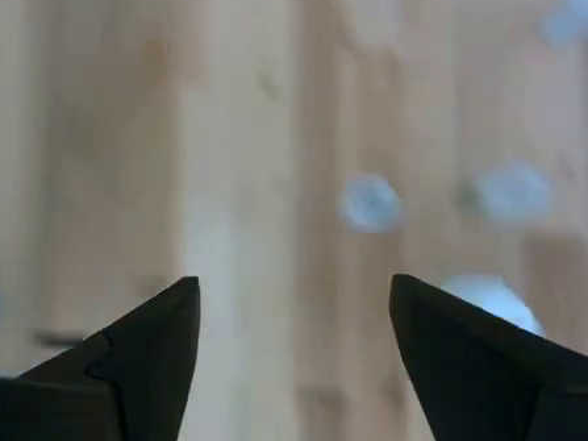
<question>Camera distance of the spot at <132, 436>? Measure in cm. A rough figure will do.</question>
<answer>6 cm</answer>
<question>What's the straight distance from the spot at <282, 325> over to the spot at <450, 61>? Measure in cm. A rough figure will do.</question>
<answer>24 cm</answer>
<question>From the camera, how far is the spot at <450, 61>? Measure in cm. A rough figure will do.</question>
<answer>33 cm</answer>
